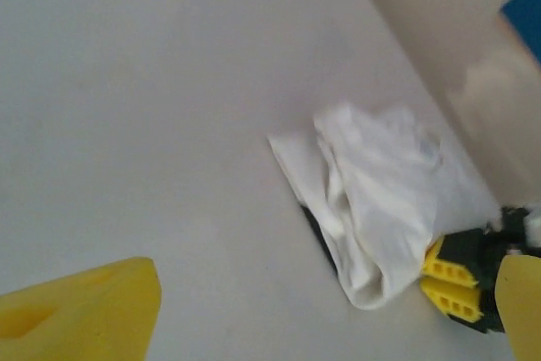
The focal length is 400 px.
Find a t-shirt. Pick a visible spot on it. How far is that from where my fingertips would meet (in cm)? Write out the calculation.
Where the fingertips would meet: pixel (328, 277), depth ≈ 9.4 cm
T-shirt: pixel (383, 191), depth ≈ 36.1 cm
Ahead = object depth − fingertip depth = 36.1 − 9.4 = 26.7 cm
Right of the fingertips ≈ 5.4 cm
Down from the fingertips ≈ 2.2 cm
Total distance = √(ahead² + right² + down²) = √(26.7² + 5.4² + 2.2²) = 27.3 cm
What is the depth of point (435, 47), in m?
0.63
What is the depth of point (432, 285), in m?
0.37
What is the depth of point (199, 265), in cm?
27.5
